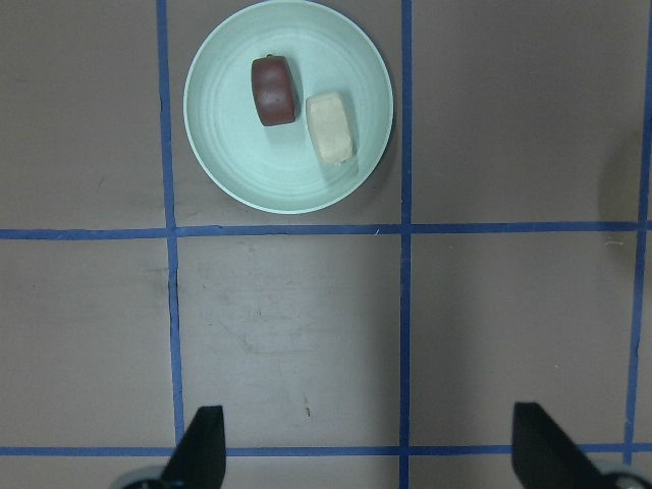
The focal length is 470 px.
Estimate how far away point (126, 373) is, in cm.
50.3
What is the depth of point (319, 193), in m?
0.472
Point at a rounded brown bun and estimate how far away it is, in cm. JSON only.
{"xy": [273, 91], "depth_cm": 43.0}
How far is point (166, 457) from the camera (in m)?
0.514
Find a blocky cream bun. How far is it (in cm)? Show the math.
Location: (331, 126)
Opposite edges: (321, 94), (336, 163)
Size in the image = √((336 - 321)² + (163 - 94)²) = 71 px
Physical size ≈ 6.5 cm
Distance from the camera = focal length × physical size / size in the image = 470 × 6.5 / 71 = 43.0 cm
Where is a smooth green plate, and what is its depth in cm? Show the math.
Location: (219, 153)
Opposite edges: (183, 107), (393, 107)
Size in the image = 393 - 183 = 210 px
Physical size ≈ 20.0 cm
Distance from the camera = focal length × physical size / size in the image = 470 × 20.0 / 210 = 44.8 cm
